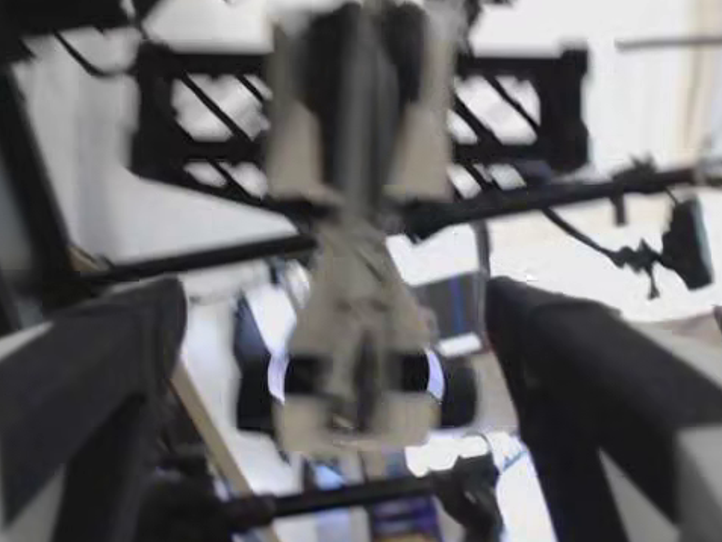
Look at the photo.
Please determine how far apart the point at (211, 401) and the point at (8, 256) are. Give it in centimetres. 60 cm.
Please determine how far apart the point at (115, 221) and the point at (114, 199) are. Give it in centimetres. 3 cm.
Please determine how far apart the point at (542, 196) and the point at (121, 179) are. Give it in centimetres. 51 cm.
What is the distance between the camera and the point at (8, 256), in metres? 0.81 m.
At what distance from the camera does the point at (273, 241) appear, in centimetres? 92 cm.
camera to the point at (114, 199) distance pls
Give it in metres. 1.11 m.
